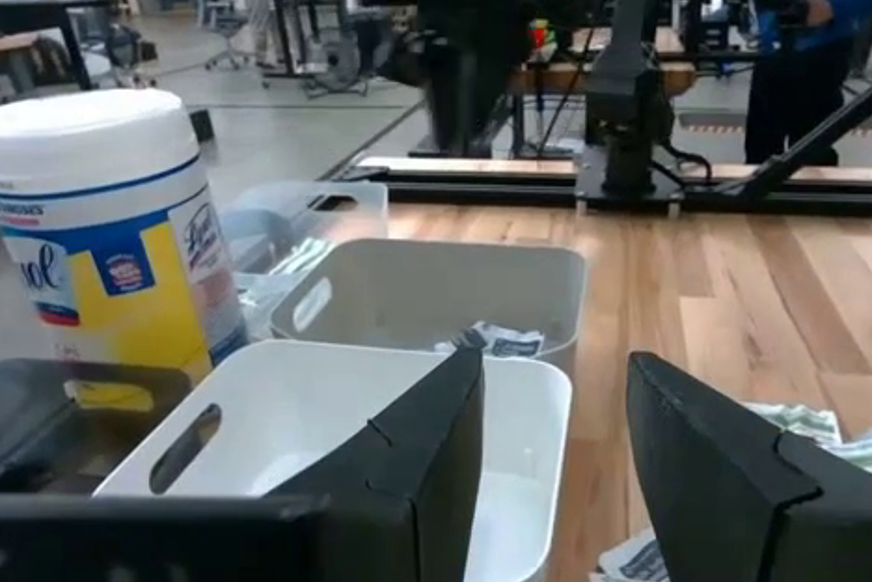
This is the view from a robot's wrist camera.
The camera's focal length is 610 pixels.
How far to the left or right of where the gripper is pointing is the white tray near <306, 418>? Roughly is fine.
0.13 m to the left.
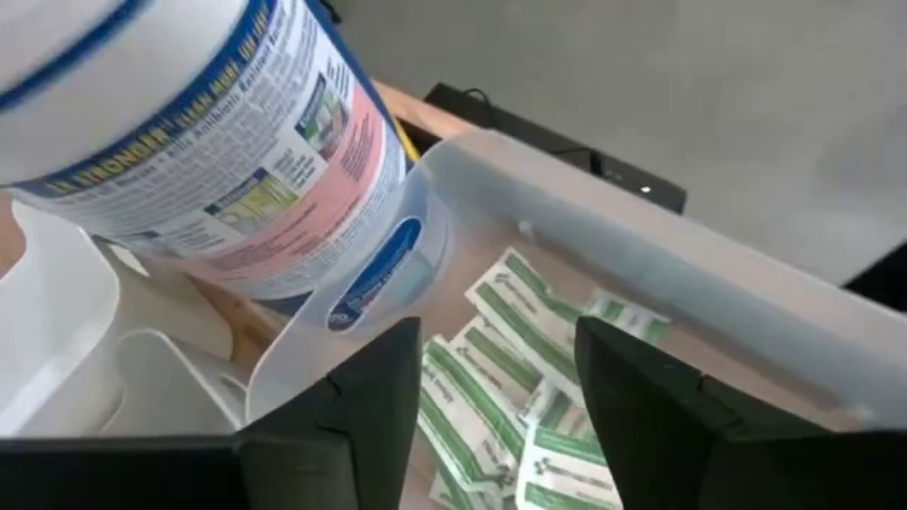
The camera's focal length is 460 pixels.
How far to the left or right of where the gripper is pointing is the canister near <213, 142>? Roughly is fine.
0.07 m to the left.
